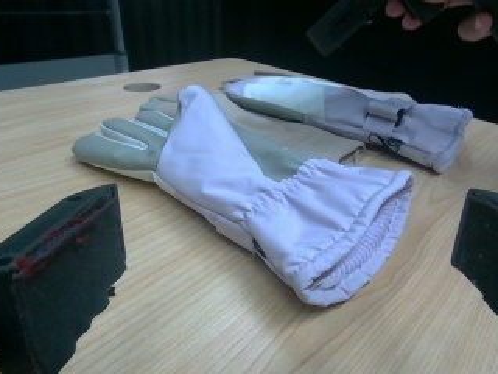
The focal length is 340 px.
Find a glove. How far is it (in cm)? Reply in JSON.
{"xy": [417, 130], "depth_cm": 29.0}
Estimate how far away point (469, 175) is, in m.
0.285
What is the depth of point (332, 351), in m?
0.143
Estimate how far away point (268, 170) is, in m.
0.222
